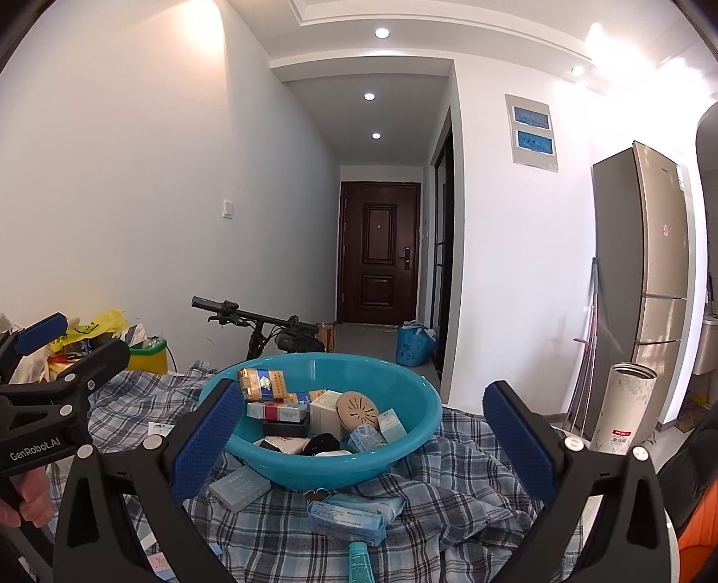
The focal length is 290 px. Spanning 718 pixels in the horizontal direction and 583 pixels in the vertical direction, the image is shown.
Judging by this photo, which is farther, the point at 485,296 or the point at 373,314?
the point at 373,314

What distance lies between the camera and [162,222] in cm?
90.7

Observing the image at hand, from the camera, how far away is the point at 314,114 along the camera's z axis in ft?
7.992

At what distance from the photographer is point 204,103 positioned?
982 mm

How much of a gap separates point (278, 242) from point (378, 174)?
263.2 centimetres

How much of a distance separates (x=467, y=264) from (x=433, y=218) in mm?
1920

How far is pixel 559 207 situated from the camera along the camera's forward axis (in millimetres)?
1360

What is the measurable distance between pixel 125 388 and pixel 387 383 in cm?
55.1

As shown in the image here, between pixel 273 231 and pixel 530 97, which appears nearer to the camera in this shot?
pixel 530 97

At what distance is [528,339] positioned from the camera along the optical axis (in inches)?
58.40

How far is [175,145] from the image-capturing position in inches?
34.94

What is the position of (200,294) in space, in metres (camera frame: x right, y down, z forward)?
(-0.755, 0.012, 1.211)

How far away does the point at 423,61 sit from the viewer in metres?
1.421

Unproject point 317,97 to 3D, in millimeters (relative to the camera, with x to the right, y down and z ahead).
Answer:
(-373, -1730, 2096)

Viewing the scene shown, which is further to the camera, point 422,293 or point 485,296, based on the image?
point 422,293

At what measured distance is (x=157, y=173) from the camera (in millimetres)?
828

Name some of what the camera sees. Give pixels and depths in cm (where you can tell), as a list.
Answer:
- round beige disc (358, 408): 41.2 cm
- teal tube (360, 564)
- grey box (240, 489): 25.5 cm
- light blue box (346, 516): 21.8 cm
- white cylinder (625, 409)
- blue plastic basin (400, 383): 46.7 cm

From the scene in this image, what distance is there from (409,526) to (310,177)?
2.978 meters
